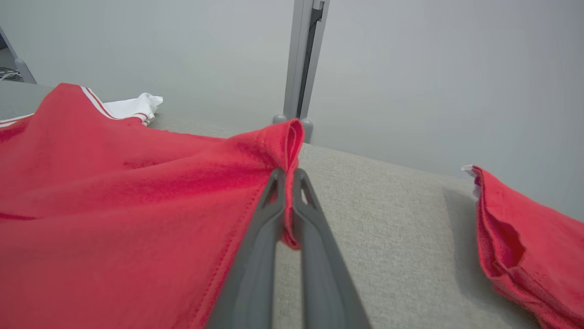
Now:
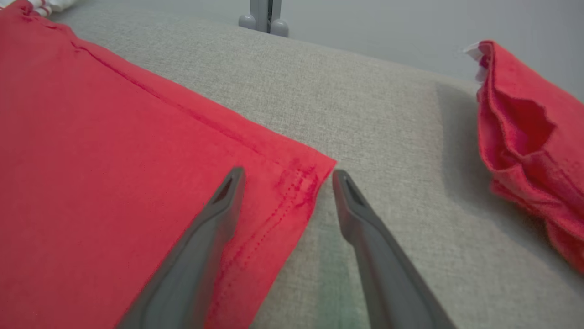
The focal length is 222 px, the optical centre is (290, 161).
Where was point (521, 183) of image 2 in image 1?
[510, 287]
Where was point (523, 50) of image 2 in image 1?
[516, 145]
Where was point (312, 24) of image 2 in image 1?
[333, 123]
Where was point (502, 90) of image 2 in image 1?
[491, 211]
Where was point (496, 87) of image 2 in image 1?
[486, 207]
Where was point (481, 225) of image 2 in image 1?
[490, 318]
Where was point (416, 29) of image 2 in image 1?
[420, 129]
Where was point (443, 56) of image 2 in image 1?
[446, 149]
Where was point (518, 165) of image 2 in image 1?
[506, 275]
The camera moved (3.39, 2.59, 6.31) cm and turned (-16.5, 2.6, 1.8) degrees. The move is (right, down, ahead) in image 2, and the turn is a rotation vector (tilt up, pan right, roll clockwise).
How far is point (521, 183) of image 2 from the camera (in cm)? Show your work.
Same point in image 1: (510, 287)
Lens distortion: too large to triangulate
Depth: about 9.8 cm
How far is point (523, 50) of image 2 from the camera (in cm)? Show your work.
Same point in image 1: (516, 145)
Lens distortion: too large to triangulate
Depth: about 39.7 cm
